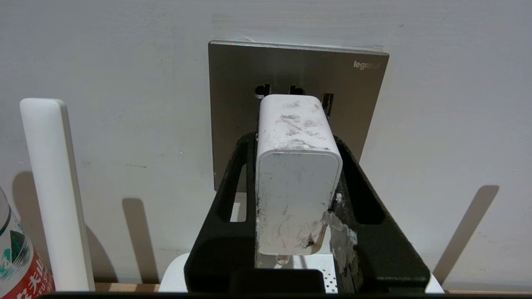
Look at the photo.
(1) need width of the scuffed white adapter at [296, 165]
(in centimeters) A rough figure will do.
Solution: 3 centimeters
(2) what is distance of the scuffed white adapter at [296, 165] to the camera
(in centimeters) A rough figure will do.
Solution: 10 centimeters
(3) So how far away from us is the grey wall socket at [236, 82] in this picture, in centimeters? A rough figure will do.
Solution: 13 centimeters
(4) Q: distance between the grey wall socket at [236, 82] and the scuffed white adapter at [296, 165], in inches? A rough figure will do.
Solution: 2 inches
